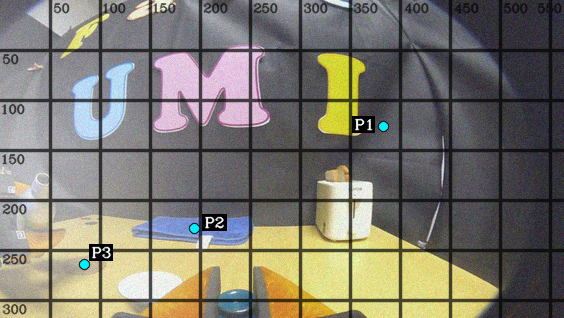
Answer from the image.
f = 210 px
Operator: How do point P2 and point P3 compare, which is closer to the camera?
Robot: point P3
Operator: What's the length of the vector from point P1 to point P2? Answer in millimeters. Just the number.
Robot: 730
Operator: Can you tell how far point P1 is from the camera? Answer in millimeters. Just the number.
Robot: 641
